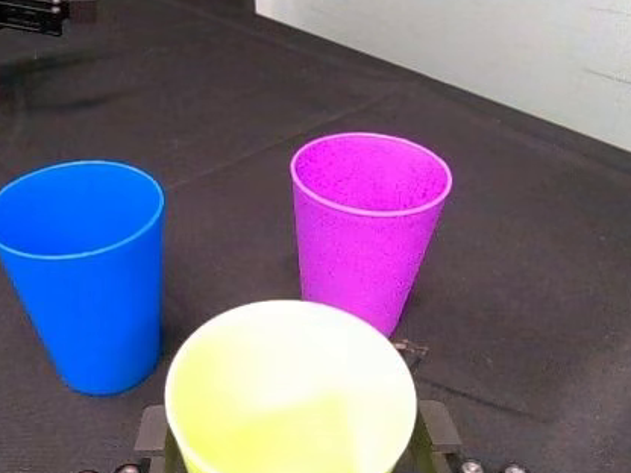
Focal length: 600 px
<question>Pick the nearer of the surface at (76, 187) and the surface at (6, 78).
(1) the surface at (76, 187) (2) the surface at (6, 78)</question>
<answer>1</answer>
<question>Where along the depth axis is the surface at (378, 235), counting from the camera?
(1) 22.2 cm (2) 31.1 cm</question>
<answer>1</answer>
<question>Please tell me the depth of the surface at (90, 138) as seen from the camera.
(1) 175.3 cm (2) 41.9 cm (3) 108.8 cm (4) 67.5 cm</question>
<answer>2</answer>
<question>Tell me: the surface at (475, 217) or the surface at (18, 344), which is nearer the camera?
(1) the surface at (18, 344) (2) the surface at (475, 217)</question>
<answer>1</answer>
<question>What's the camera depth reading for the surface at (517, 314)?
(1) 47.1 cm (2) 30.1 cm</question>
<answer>2</answer>
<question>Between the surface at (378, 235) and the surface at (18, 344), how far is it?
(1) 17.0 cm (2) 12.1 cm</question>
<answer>1</answer>
